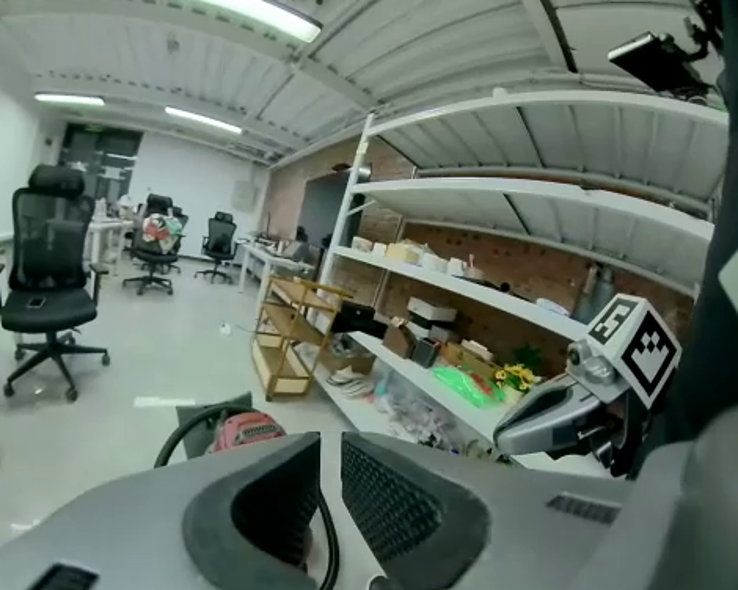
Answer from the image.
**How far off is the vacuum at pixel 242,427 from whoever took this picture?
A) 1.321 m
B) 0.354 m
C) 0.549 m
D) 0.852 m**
C

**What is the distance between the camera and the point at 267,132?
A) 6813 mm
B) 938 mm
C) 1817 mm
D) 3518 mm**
D

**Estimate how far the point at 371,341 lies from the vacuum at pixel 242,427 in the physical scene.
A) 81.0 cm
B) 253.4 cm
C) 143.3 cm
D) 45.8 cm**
A

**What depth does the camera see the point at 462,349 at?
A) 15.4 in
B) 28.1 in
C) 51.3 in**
C

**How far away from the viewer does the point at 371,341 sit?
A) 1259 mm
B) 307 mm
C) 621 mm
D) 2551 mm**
A

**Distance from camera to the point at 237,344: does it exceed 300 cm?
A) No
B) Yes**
A

